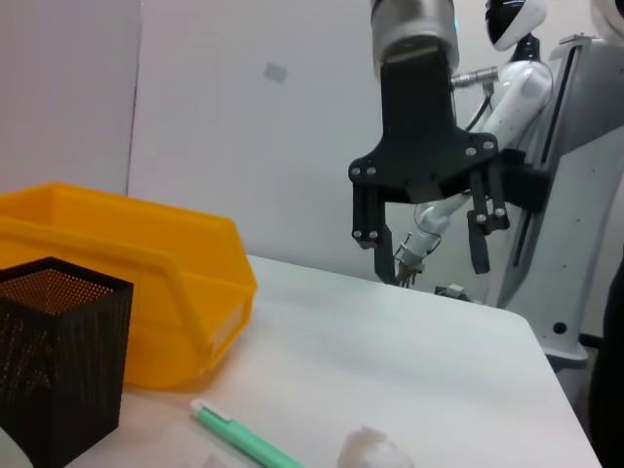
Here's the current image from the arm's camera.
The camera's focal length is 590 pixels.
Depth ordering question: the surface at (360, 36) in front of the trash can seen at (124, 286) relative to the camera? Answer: Nope
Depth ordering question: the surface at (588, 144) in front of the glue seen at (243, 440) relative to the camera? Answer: Nope
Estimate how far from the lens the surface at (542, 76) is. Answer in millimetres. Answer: 1813 mm
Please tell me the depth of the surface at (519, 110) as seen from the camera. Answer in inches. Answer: 72 in
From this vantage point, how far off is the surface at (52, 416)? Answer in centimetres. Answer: 35 cm
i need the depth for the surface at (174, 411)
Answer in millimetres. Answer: 450 mm
